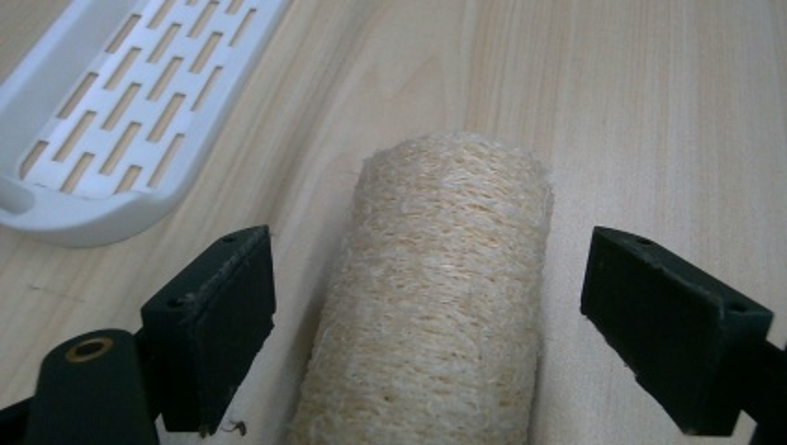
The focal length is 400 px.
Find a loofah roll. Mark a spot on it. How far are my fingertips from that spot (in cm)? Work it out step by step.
Where the fingertips would meet: at (427, 249), depth ≈ 11.4 cm
Loofah roll: at (422, 373), depth ≈ 6.9 cm
Forward = object depth - fingertip depth = 6.9 - 11.4 = -4.5 cm
Right of the fingertips ≈ -0.5 cm
Down from the fingertips ≈ 1.8 cm
Total distance = sqrt(forward^2 + right^2 + down^2) = sqrt((-4.5)^2 + (-0.5)^2 + 1.8^2) = 4.9 cm
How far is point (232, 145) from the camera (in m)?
0.141
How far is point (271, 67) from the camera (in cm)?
15.5
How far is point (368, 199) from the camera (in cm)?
8.9
